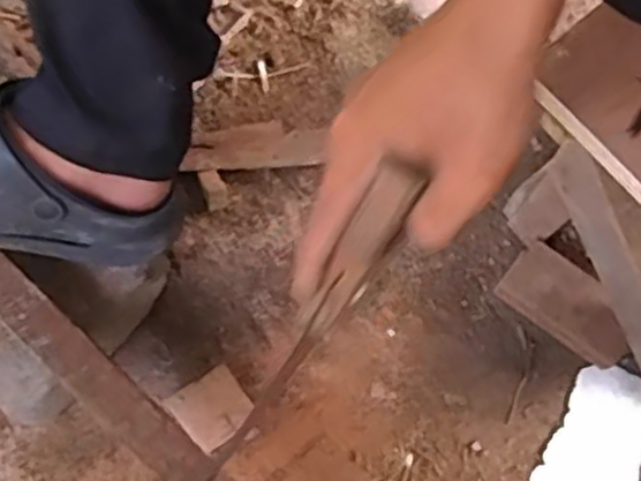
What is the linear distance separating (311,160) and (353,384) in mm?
213

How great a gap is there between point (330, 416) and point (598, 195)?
0.298m

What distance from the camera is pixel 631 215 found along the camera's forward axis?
0.546 metres

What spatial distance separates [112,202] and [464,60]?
1.197 ft

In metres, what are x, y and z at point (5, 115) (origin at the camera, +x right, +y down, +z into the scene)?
(-0.215, -0.084, 0.572)

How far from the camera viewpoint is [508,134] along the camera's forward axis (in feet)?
1.038

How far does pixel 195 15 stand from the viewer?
1.819 feet

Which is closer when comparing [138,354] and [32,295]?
[32,295]

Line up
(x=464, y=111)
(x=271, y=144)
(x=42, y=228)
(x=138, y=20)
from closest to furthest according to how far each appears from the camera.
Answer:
(x=464, y=111)
(x=138, y=20)
(x=42, y=228)
(x=271, y=144)

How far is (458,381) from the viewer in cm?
69.8

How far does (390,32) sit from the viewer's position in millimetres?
797

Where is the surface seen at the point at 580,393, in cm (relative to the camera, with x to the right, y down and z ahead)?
(22.9, 13.5, 68.8)

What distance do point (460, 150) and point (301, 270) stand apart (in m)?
0.096

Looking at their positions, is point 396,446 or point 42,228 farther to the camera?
point 396,446

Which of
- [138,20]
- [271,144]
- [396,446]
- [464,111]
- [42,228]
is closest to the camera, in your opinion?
[464,111]

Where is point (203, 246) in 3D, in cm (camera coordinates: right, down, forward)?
(-10.6, 0.6, 74.5)

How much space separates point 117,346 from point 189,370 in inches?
2.56

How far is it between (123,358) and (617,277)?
0.417m

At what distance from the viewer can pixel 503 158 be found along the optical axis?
0.319 m

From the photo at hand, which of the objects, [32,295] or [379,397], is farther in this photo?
[379,397]

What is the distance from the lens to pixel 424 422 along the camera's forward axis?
0.691 meters

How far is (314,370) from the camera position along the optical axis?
706mm

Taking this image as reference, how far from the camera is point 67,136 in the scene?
0.562 meters
